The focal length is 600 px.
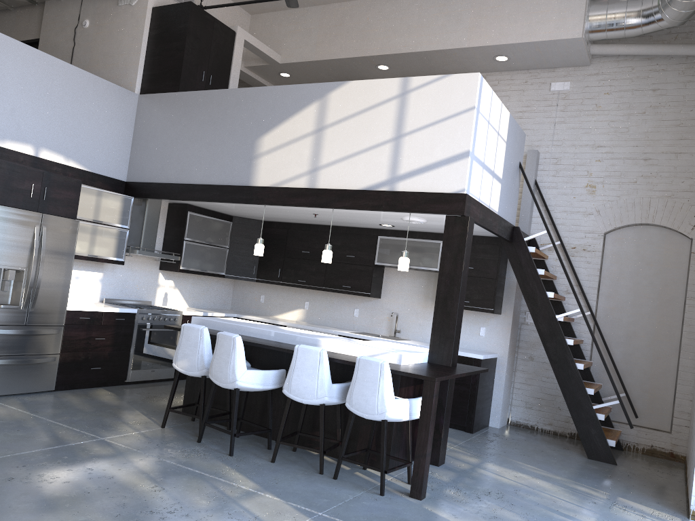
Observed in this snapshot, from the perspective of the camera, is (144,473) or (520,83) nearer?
(144,473)

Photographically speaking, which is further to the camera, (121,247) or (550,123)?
(550,123)

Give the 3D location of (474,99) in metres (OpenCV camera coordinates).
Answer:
(1.14, -1.52, 5.38)

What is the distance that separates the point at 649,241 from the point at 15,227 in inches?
268

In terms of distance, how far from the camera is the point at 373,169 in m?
5.80

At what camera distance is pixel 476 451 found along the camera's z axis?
19.5 ft

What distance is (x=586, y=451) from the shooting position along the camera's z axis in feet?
20.6

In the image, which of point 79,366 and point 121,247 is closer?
point 79,366

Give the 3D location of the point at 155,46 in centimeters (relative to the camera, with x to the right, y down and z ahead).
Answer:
(-240, -278, 750)

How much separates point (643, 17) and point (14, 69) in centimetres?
675

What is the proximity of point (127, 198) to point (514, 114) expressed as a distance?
16.5ft

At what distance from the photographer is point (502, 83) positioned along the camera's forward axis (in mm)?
8078

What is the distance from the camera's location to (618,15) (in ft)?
22.4

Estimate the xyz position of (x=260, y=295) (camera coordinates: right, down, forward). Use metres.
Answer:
(-1.32, 0.39, 9.17)

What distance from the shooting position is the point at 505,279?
740cm

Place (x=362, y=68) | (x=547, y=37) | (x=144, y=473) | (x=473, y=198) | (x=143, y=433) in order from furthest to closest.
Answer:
(x=362, y=68) → (x=547, y=37) → (x=473, y=198) → (x=143, y=433) → (x=144, y=473)

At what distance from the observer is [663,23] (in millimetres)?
6610

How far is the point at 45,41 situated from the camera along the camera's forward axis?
8.48 meters

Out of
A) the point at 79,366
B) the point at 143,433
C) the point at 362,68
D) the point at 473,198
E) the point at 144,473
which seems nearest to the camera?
the point at 144,473

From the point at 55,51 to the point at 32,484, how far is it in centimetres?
675

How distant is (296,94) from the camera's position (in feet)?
20.7

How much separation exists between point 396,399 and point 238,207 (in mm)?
4072

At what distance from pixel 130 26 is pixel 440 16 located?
13.0 ft
